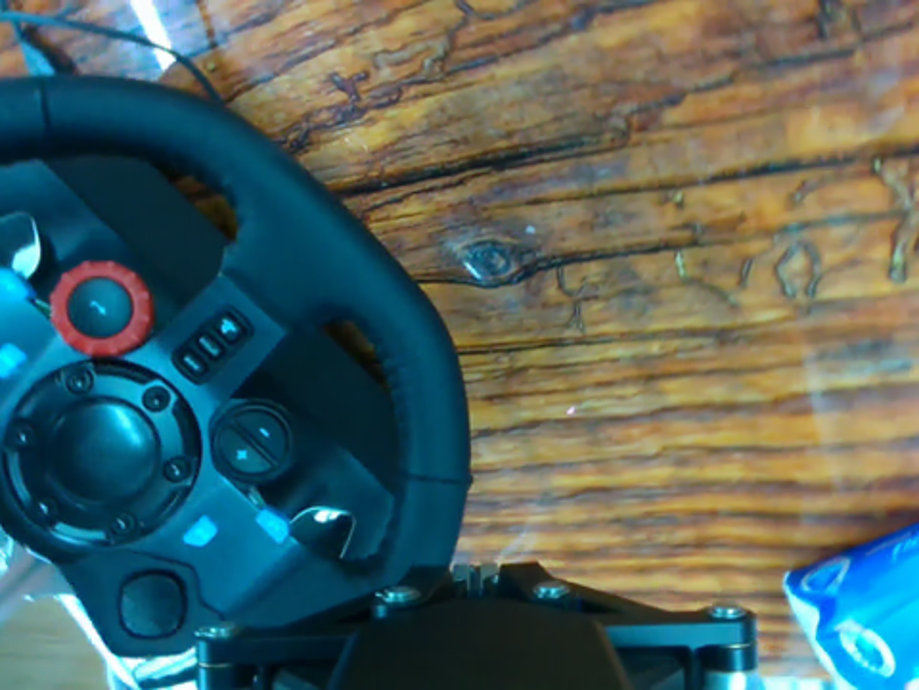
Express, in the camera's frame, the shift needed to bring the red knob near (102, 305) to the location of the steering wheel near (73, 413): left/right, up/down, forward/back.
left 1.3 centimeters, then down 4.0 centimeters, then forward 0.5 centimeters
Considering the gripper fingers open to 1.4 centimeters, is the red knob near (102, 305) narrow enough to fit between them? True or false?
false
